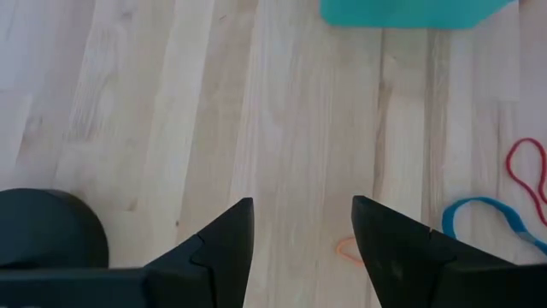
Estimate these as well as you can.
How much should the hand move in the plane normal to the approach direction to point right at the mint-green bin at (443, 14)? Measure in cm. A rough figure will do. It's 15 cm right and 9 cm up.
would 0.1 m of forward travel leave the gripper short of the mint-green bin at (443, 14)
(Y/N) Y
